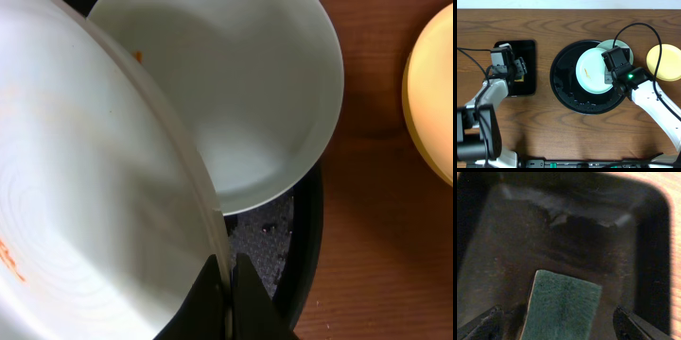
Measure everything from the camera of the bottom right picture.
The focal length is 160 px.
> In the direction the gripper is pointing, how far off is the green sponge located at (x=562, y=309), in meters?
Approx. 0.040 meters.
